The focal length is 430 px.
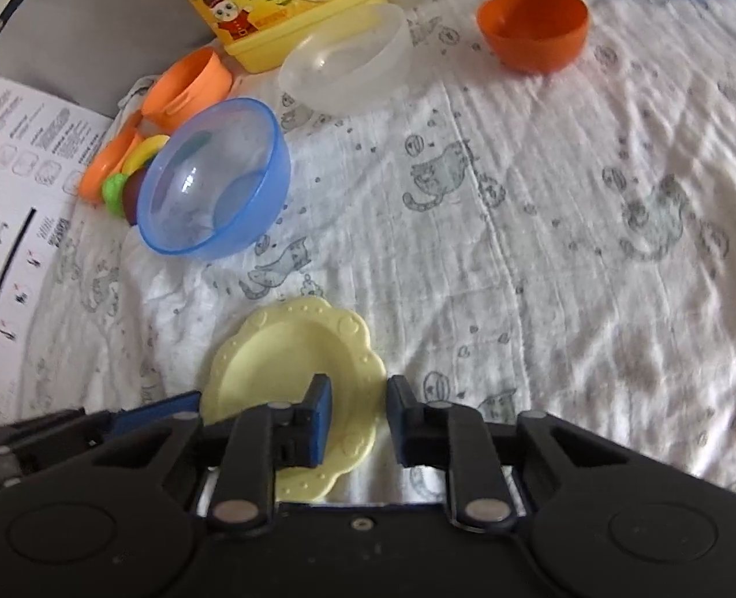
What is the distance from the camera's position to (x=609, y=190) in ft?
0.553

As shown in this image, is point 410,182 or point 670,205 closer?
point 670,205

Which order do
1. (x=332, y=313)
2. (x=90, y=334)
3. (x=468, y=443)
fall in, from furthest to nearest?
(x=90, y=334), (x=332, y=313), (x=468, y=443)

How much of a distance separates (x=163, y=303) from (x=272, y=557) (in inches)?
9.06

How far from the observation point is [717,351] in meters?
0.122

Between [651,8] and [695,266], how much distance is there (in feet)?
0.646

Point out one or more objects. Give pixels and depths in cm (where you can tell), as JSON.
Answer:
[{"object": "clear blue bowl", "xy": [215, 178]}, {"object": "pale yellow scalloped plate", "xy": [281, 363], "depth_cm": 17.7}]

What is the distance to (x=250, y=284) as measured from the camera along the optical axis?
0.757ft

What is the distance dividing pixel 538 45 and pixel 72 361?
396mm

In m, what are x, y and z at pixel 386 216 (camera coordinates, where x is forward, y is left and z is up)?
(0.214, -0.009, 0.041)

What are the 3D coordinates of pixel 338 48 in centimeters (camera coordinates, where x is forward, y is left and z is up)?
(27.7, 2.1, 18.4)

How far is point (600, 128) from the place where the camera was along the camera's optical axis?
182 mm

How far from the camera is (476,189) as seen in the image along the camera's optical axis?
19.8 cm

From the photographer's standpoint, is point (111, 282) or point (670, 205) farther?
point (111, 282)

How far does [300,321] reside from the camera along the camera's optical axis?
181 millimetres

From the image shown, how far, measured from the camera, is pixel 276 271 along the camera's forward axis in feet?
0.750

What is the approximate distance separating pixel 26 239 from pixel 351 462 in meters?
0.516

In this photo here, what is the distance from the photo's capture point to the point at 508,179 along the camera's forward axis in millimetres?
194
